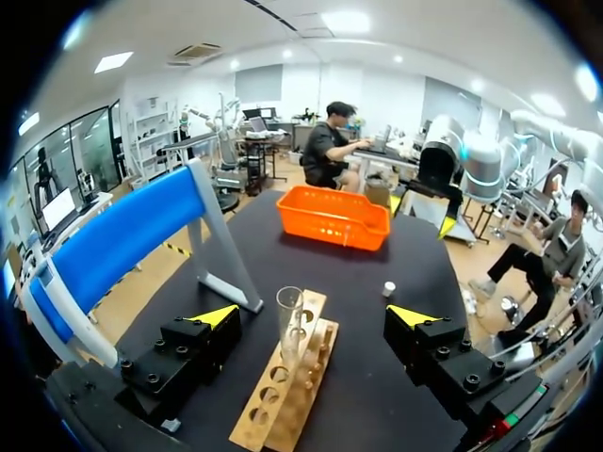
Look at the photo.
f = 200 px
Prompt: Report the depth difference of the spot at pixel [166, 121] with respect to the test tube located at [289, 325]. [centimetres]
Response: 299.4 cm

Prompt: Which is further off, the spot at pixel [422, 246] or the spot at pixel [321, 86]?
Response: the spot at pixel [321, 86]

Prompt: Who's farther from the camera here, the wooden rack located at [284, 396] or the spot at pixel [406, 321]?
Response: the wooden rack located at [284, 396]

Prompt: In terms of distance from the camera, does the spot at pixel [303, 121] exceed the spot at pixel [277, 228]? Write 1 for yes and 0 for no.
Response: 1

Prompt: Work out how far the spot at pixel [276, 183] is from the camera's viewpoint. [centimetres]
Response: 284.2 cm

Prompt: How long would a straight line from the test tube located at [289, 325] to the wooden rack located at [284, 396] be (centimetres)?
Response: 10.4 cm

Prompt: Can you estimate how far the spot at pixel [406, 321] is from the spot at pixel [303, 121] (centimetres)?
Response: 458.6 cm

